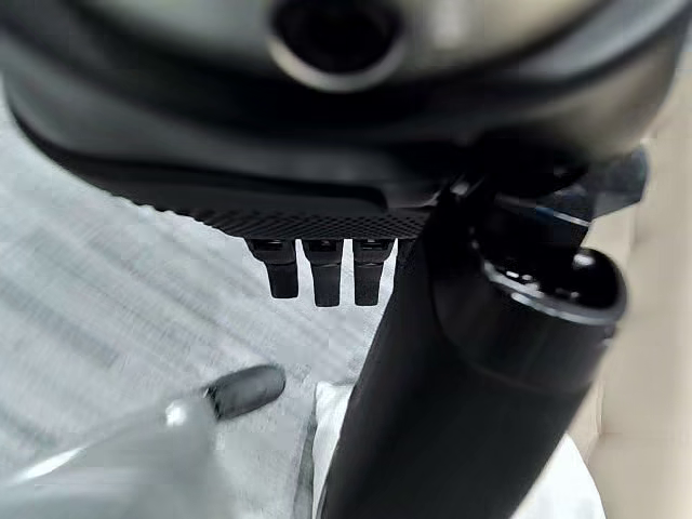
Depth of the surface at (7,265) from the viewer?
about 53.6cm

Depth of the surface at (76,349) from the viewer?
about 53.3cm

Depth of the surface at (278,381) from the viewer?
about 60.8cm

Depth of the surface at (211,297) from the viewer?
about 60.9cm

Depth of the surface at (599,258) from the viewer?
about 7.0cm

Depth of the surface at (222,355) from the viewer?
about 59.1cm

